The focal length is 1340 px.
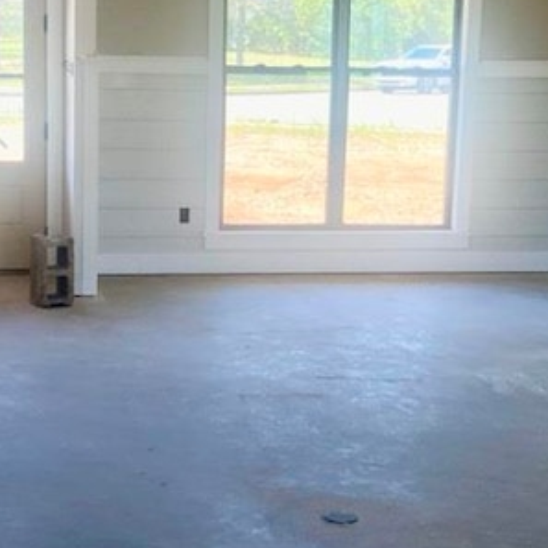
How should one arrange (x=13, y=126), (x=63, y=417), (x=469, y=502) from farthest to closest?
(x=13, y=126) → (x=63, y=417) → (x=469, y=502)

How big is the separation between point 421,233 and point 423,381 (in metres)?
2.83

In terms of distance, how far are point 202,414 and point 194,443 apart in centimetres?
39

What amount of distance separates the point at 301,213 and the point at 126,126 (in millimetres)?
1213

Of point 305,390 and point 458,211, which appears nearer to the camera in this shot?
point 305,390

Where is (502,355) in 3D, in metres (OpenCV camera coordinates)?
(1.09, 0.39, 6.32)

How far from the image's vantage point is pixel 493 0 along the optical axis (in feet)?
27.3

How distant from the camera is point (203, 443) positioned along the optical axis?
192 inches

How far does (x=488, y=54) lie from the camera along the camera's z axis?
8369mm

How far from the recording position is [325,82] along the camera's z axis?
27.4 ft

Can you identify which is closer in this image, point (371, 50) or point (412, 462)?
point (412, 462)

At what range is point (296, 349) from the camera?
20.9 feet

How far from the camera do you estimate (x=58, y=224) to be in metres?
8.14

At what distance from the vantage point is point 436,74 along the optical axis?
27.7ft

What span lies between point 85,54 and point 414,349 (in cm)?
247

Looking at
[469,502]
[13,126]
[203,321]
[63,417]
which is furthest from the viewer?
[13,126]

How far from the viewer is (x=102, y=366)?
19.6ft

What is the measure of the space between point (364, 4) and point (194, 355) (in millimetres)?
3056

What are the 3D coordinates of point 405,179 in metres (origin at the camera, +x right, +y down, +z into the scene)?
(0.84, -0.60, 8.58)

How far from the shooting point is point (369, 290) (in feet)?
25.8

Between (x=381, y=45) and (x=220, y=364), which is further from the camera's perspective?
(x=381, y=45)

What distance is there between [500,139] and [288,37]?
1487 mm

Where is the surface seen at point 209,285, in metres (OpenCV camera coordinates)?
(-0.38, 0.07, 7.98)
